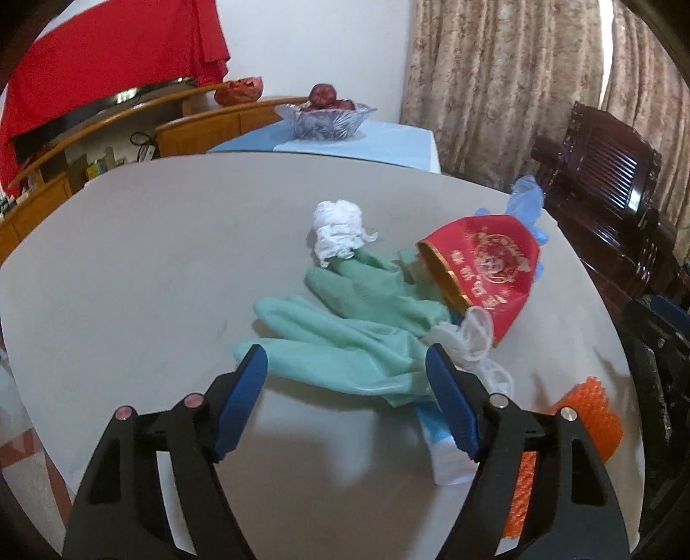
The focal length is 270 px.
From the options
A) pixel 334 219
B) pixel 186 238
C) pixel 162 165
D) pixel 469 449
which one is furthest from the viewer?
pixel 162 165

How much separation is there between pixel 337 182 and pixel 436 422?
353mm

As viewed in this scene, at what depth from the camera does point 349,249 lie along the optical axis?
21.8cm

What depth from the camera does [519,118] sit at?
1.322 metres

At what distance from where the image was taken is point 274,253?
24.8 cm

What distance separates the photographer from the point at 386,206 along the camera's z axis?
331 millimetres

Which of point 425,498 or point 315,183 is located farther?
point 315,183

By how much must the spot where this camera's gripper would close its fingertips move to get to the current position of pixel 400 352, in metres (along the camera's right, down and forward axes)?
(0.029, 0.004, 0.011)

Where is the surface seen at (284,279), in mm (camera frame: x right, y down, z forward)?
(-54, -3, 222)

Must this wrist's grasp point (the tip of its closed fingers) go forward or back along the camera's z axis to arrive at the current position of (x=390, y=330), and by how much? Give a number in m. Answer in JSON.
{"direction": "forward", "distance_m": 0.025}

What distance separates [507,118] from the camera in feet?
4.578

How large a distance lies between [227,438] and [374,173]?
0.432m

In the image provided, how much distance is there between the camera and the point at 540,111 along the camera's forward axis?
1164mm

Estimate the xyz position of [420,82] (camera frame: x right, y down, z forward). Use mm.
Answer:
(643, -1774, 1792)

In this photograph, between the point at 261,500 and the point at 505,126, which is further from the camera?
the point at 505,126

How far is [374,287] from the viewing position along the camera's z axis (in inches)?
7.22

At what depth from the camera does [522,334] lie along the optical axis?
0.613ft

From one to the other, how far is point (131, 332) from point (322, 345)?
0.168 metres

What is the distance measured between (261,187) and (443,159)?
212.3 centimetres

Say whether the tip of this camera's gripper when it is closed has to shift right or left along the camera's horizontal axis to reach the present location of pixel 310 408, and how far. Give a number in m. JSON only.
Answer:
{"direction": "left", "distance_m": 0.022}

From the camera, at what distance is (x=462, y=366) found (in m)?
0.123

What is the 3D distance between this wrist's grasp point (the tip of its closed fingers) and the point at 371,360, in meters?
0.017

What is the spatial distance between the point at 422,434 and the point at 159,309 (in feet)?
0.729

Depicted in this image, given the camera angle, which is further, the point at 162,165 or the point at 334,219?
the point at 162,165

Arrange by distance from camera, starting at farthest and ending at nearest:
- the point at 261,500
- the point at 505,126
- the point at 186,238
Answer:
the point at 505,126
the point at 186,238
the point at 261,500

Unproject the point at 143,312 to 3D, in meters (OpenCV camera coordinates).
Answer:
(-0.179, 0.026, 0.181)

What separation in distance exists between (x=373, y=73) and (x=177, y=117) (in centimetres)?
162.6
